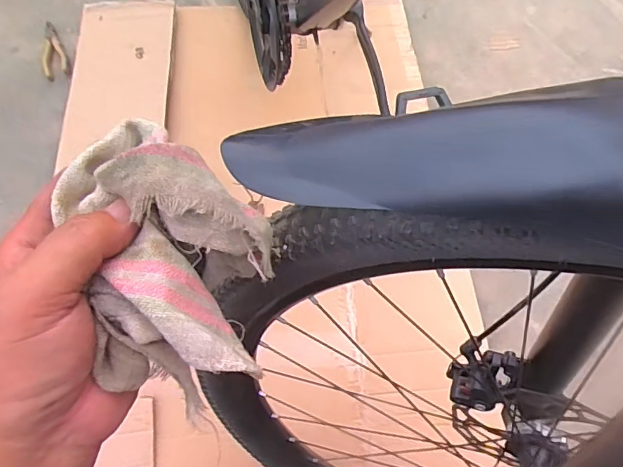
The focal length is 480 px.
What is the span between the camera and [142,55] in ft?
3.100

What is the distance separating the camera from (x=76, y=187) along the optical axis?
0.230 meters

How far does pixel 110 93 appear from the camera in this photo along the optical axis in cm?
87.4

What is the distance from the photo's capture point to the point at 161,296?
198 mm

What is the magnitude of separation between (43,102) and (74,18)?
237 mm

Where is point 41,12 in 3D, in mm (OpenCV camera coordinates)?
(-565, -463, 1003)

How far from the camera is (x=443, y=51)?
3.301ft

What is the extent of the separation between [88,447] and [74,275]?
0.087 metres

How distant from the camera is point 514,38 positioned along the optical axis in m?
1.029

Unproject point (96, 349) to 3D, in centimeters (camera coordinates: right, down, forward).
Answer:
(-9.4, 5.1, 21.1)

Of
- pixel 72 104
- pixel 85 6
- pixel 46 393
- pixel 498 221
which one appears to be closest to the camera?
pixel 46 393

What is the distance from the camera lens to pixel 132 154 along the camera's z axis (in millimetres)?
201

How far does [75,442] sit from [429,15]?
42.03 inches

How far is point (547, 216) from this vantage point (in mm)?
201

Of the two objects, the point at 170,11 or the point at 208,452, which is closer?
the point at 208,452

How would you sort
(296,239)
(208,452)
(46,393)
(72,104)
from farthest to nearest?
1. (72,104)
2. (208,452)
3. (296,239)
4. (46,393)

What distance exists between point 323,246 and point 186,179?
0.297 feet

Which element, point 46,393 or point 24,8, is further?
point 24,8

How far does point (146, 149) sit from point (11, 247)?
81 mm

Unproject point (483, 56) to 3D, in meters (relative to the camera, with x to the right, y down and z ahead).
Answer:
(0.360, -0.372, 1.008)

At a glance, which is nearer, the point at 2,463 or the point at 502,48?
the point at 2,463

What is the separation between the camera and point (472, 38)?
40.41 inches

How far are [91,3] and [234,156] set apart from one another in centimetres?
96.6
